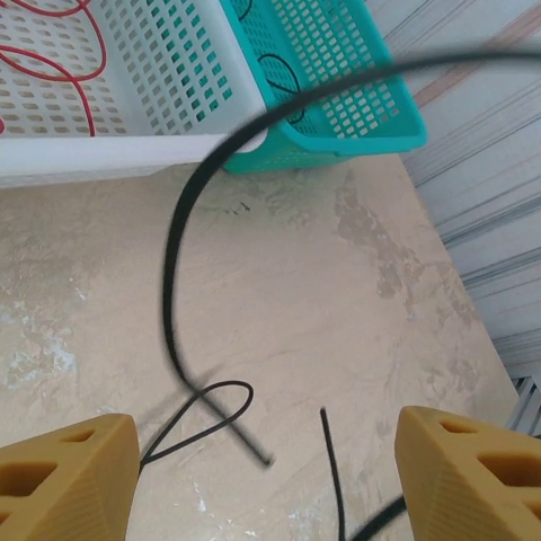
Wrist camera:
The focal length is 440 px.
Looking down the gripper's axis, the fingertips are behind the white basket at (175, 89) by 29.5 cm.
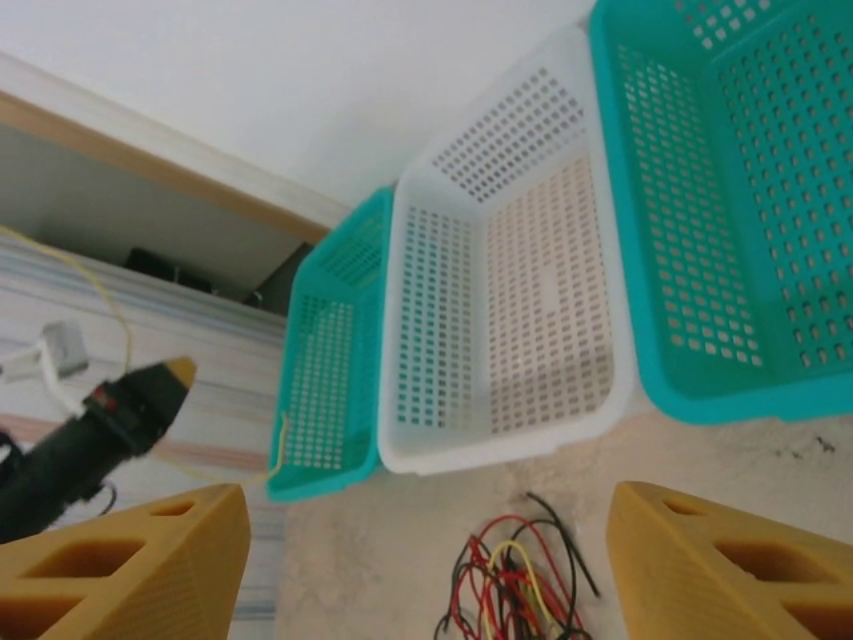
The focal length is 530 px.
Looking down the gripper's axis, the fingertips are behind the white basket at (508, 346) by 39.1 cm.
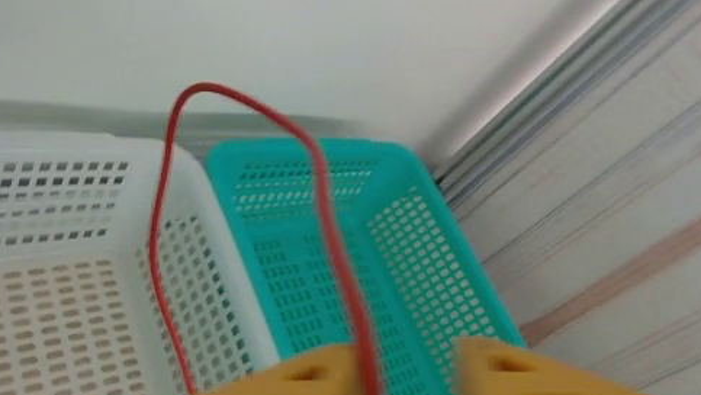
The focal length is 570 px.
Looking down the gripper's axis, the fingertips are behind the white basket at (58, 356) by 22.1 cm.
